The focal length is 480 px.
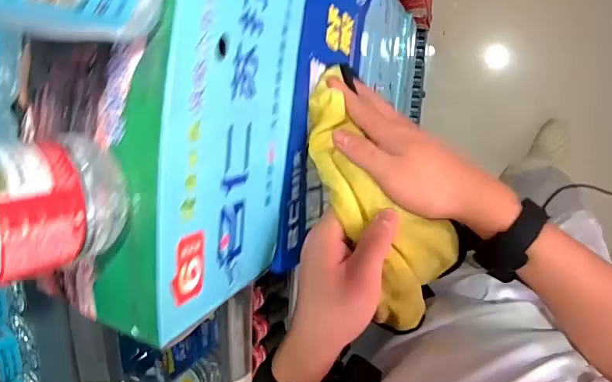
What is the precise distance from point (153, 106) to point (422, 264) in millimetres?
248

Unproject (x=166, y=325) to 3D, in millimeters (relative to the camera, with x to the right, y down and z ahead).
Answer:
(-81, 79, 260)

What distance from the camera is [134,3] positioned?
19.8cm

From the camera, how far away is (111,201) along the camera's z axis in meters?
0.25

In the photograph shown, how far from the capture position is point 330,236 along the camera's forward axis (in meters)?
0.36

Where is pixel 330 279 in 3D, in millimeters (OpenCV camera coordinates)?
(16, 64, 341)

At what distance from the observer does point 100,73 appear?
0.24 metres

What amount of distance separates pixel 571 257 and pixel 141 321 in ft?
1.00

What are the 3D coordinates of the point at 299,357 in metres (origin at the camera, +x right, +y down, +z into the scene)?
(-0.009, 0.126, 0.347)

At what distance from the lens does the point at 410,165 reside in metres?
0.37

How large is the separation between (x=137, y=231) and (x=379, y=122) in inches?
8.87

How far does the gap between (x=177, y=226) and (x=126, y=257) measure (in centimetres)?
3.5

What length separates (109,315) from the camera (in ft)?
0.89

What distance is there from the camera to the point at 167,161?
0.790 ft

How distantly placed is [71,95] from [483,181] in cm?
30.3

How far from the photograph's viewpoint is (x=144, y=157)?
0.787ft

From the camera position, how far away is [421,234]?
1.211 ft
